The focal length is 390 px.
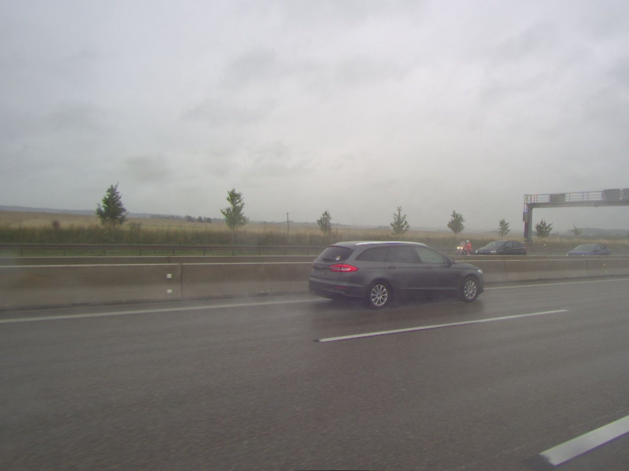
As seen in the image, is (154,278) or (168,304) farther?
(154,278)

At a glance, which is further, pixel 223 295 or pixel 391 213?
pixel 391 213

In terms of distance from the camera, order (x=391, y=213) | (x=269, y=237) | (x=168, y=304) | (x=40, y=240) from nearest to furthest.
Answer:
(x=168, y=304)
(x=40, y=240)
(x=269, y=237)
(x=391, y=213)

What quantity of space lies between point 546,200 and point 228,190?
37614mm

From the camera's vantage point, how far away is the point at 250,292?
23.4 ft

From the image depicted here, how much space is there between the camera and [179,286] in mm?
9466

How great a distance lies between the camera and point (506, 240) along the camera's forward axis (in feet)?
158

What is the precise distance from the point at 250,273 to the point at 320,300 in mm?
1475

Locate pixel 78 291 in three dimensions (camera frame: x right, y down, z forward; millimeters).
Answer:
(-4964, 1147, 8554)

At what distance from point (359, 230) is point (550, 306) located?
1173 inches

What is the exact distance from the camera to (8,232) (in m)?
25.4

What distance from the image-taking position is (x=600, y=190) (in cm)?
4084

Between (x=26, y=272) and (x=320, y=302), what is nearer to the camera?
(x=320, y=302)

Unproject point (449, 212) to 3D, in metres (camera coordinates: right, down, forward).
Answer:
(17.96, -2.96, 50.29)

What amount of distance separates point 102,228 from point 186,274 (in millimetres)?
21806

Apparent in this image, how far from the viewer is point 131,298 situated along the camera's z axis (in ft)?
29.2

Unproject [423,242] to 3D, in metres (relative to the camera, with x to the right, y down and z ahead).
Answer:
(11.59, 0.70, 40.53)

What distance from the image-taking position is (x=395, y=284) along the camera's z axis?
28.1 feet

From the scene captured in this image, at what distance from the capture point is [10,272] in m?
8.11

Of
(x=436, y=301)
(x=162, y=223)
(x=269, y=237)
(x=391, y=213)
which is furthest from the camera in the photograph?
(x=391, y=213)

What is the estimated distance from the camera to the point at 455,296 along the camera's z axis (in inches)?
393

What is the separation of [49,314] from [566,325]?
30.6 feet

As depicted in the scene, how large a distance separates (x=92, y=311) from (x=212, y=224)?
24.7 metres
